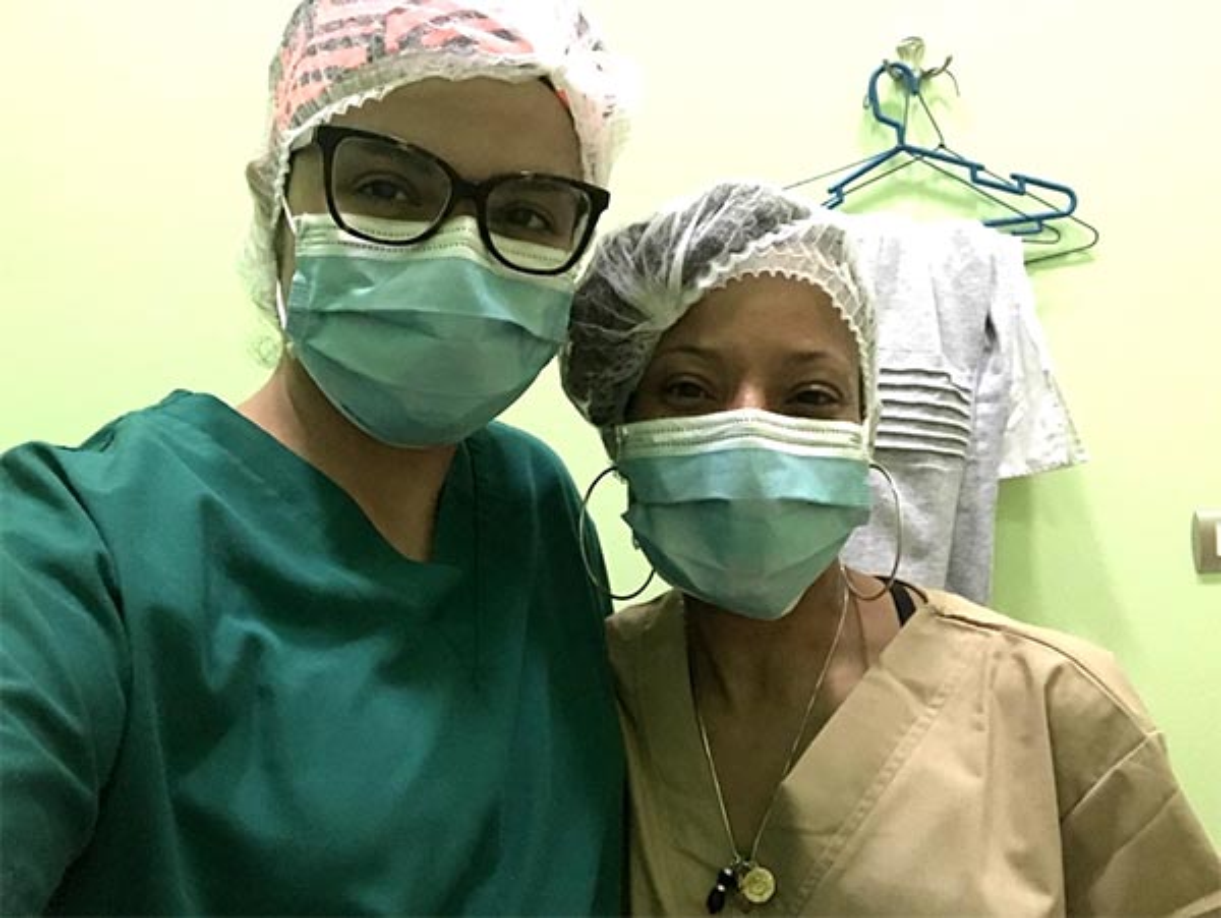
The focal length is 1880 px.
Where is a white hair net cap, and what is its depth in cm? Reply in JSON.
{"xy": [699, 267], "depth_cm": 112.8}
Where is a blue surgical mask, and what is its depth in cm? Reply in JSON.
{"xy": [420, 328], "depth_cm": 99.5}
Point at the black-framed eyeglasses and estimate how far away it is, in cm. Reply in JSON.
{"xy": [432, 194], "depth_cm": 99.9}
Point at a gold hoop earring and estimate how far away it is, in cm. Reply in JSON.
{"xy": [583, 546], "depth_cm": 114.9}
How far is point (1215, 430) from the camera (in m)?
1.547
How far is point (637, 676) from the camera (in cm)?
116.8
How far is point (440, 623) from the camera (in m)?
1.027
